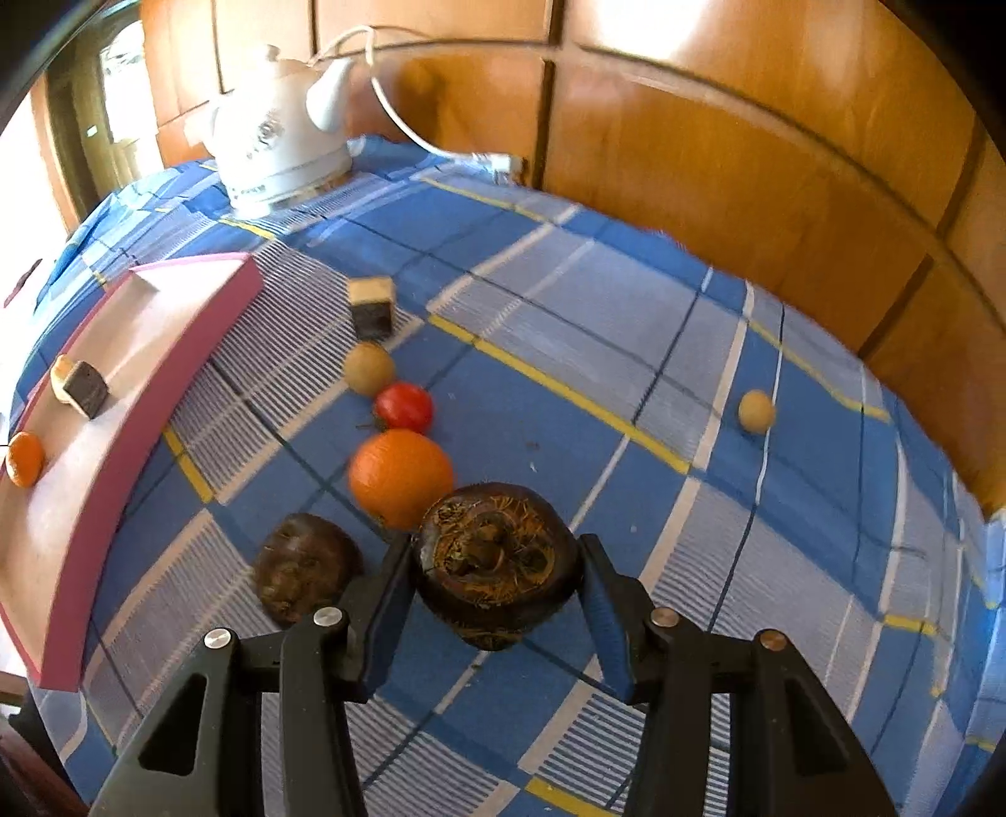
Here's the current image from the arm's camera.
Out of the dark brown round fruit seen at (x=497, y=557) and the red tomato seen at (x=403, y=404), closest to the camera is the dark brown round fruit.
The scene depth at the tan ball seen at (x=368, y=370) is 17.1 centimetres.
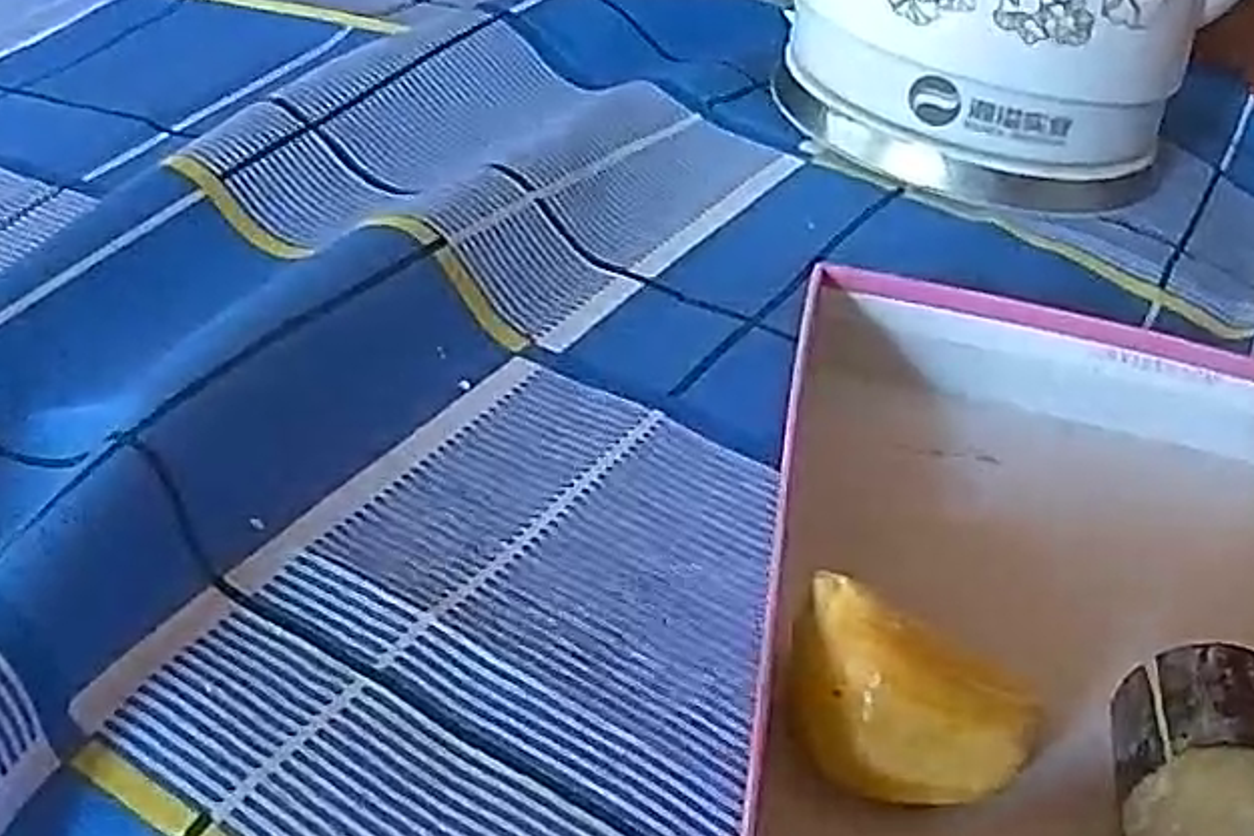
The scene depth at the yellow fruit wedge seen at (x=901, y=718) is 20.2 centimetres.
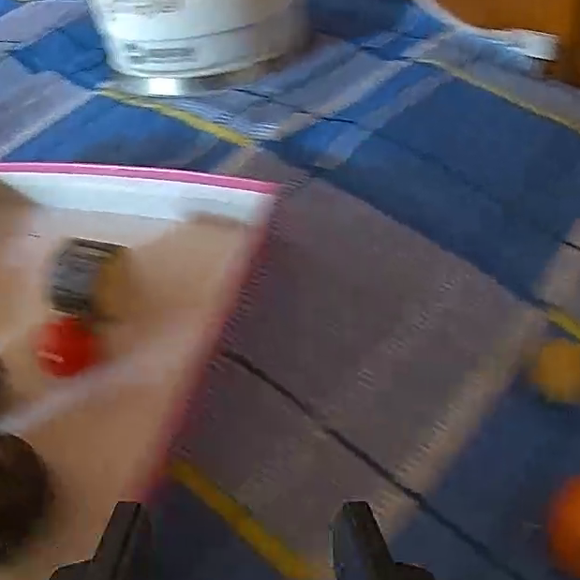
The scene depth at the blue checked cloth seen at (x=464, y=209) is 26.7 centimetres.
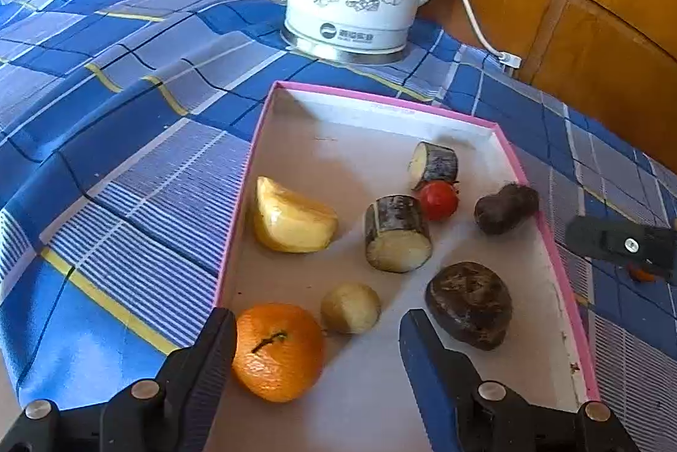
The scene depth at the blue checked cloth seen at (x=68, y=133) is 21.2 centimetres.
